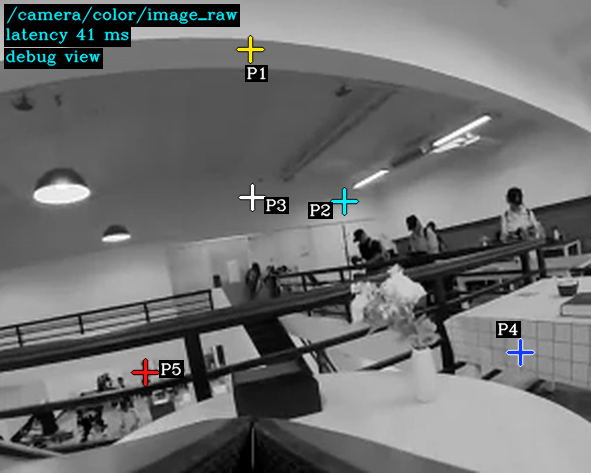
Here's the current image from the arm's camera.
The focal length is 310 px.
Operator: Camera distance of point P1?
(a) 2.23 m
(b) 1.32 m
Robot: b
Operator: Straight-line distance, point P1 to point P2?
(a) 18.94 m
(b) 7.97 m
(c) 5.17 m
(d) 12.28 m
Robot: c
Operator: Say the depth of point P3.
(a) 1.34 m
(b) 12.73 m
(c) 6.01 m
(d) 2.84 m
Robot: c
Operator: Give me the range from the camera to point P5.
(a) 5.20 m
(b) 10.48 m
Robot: a
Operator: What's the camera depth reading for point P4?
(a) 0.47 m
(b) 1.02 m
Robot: b
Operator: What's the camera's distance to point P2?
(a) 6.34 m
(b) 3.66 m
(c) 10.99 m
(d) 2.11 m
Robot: a
